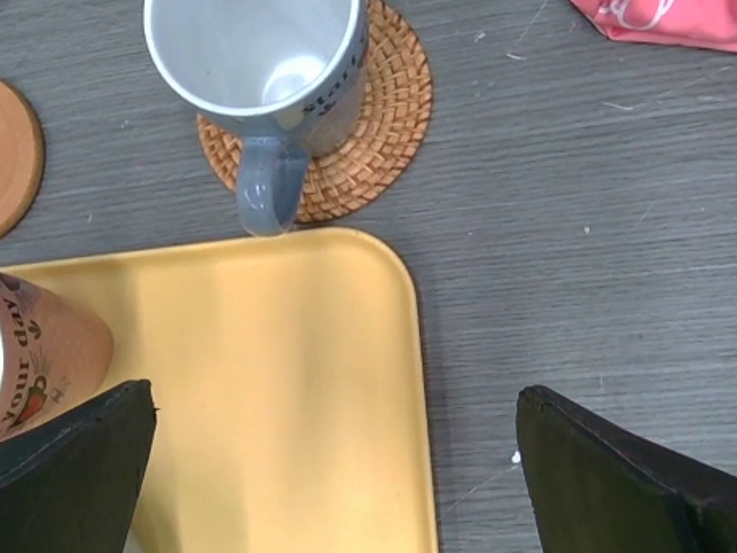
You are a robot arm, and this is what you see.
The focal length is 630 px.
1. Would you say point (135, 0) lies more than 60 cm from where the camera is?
no
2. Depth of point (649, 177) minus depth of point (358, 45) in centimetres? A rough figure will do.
7
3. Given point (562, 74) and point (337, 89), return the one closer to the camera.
point (337, 89)
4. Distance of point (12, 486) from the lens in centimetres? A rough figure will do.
8
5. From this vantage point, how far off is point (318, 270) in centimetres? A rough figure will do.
28
